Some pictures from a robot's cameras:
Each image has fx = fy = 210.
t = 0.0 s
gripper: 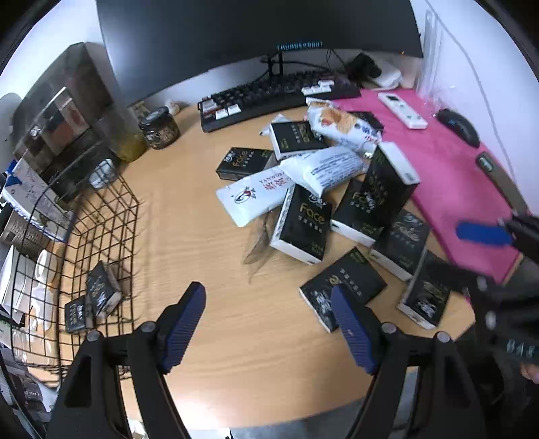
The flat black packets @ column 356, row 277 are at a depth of 15.7 centimeters.
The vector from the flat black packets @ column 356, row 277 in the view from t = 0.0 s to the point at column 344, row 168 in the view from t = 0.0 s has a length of 11.1 centimeters.
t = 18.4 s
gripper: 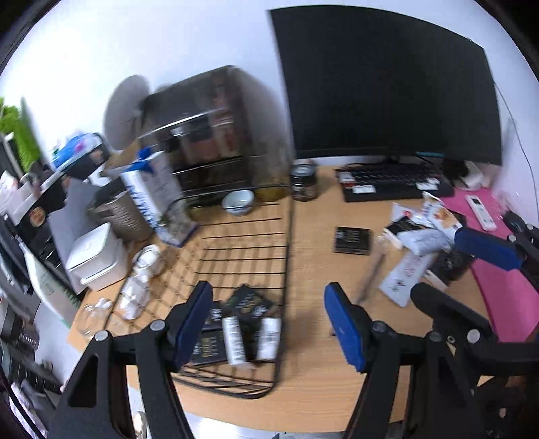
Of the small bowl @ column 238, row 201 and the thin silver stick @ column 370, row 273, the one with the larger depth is the small bowl.
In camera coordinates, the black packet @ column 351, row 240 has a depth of 32.3 centimeters.
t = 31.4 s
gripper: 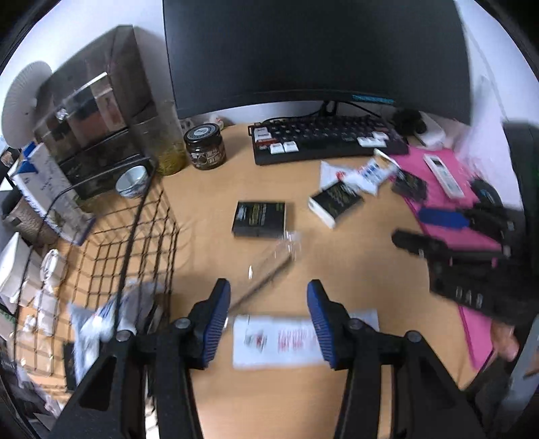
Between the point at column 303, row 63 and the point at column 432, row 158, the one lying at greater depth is the point at column 432, row 158.
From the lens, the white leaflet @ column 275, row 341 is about 17.7 centimeters away.
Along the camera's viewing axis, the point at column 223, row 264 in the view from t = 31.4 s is 24.0 centimeters out.
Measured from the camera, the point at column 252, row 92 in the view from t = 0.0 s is 33.0 centimeters away.
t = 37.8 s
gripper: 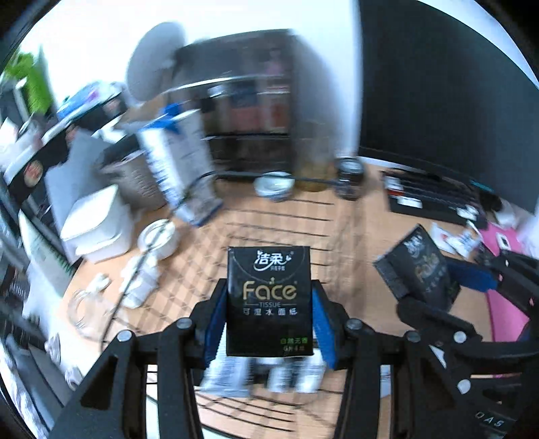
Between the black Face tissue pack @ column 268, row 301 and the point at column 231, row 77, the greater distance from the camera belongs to the point at column 231, row 77.
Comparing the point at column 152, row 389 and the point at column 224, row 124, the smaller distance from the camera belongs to the point at column 152, row 389.
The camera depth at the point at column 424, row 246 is 10.7 centimeters.
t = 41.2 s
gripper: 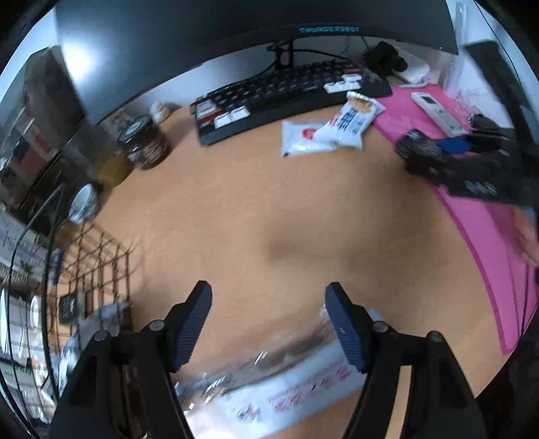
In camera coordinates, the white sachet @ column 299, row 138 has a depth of 22.3 centimeters.
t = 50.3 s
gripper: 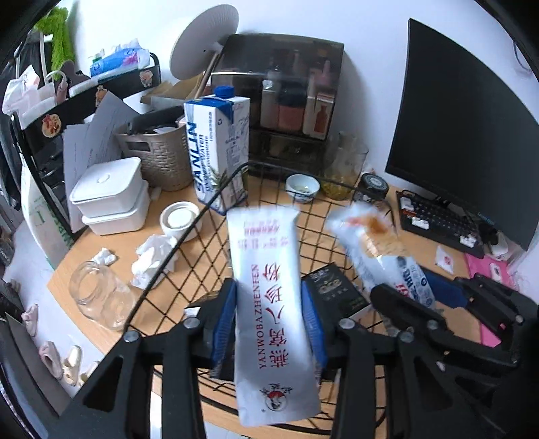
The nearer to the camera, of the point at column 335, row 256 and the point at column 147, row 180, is the point at column 335, row 256.
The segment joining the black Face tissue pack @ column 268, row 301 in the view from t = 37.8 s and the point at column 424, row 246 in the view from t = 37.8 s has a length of 10.6 centimeters.
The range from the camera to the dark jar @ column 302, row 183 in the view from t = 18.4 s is 42.3 centimeters.
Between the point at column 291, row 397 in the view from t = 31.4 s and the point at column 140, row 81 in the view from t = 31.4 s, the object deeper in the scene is the point at column 140, row 81 in the view from t = 31.4 s.
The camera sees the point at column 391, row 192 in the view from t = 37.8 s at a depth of 36.2 centimeters.
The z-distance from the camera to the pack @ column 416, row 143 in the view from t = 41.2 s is 14.9 centimeters.
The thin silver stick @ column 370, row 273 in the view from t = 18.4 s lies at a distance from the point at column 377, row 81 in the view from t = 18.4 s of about 32.8 centimeters.
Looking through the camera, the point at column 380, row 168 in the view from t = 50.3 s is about 48.1 centimeters away.
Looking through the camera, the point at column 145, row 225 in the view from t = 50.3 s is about 34.1 centimeters away.
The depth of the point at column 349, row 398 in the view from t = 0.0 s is 12.3 centimeters.
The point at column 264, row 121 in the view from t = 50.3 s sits 36.1 centimeters from the camera.
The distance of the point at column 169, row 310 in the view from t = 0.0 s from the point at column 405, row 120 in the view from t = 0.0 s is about 39.2 centimeters.
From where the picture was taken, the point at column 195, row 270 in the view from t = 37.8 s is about 31.2 centimeters away.
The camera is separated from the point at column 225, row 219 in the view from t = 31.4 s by 27.8 centimeters.
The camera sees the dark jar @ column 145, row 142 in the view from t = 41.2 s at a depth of 22.8 centimeters.
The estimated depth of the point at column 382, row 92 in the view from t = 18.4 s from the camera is 25.8 centimeters.
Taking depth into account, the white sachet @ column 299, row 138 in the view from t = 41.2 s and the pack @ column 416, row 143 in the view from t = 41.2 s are 13.2 centimeters apart.
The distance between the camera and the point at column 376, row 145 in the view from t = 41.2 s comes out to 20.8 centimeters.
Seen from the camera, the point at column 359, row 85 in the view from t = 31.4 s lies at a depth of 21.1 centimeters.
